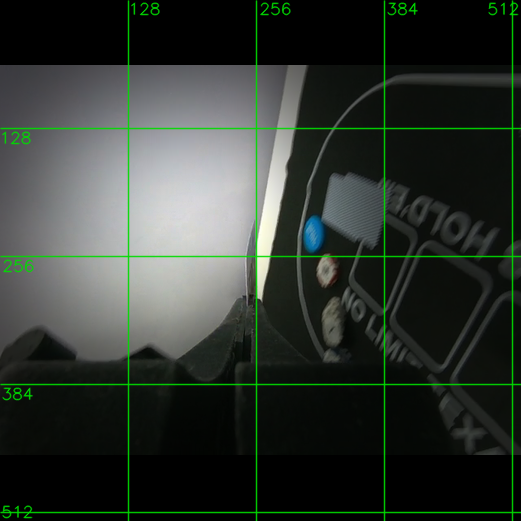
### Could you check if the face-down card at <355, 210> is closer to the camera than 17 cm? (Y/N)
N

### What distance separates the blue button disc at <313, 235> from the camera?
around 46.1 cm

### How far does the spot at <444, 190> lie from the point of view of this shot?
around 26.2 cm

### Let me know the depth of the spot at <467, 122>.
around 24.3 cm

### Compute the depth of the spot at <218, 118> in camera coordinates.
around 60.8 cm

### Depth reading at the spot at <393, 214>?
around 31.7 cm

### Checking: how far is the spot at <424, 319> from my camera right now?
around 28.2 cm

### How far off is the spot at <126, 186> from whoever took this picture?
around 62.4 cm

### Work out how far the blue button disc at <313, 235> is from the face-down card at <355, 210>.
around 9.6 cm

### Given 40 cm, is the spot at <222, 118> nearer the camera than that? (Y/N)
N

